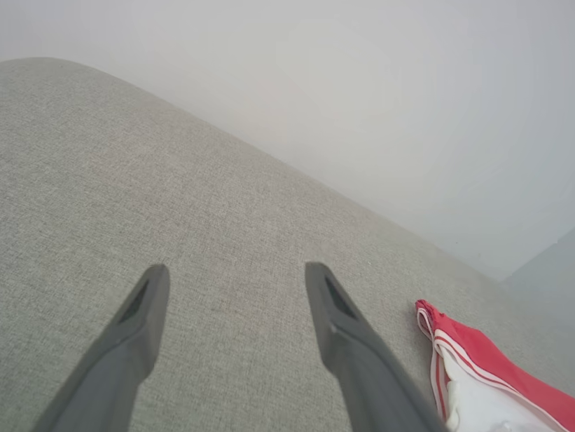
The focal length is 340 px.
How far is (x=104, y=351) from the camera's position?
0.066m

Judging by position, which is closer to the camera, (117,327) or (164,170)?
(117,327)

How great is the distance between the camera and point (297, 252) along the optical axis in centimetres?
31.2

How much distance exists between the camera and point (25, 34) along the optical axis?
57.4 cm

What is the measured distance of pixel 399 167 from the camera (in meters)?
0.699

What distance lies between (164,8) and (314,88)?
288 mm

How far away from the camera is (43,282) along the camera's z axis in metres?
0.180

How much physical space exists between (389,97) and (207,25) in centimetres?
33.5

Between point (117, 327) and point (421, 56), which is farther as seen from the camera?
point (421, 56)

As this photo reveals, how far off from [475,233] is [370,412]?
2.663 ft

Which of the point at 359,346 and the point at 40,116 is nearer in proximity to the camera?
the point at 359,346

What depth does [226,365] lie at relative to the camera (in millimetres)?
205

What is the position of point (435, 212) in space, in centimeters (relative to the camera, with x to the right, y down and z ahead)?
(30.5, -0.7, 75.6)

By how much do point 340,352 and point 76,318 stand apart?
0.165 metres

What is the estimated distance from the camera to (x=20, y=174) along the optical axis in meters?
0.228

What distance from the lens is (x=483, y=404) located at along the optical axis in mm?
272

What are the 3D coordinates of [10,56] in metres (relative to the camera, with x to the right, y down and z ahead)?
(-0.539, -0.314, 0.593)

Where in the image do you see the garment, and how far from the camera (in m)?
(496, 422), 0.266 m
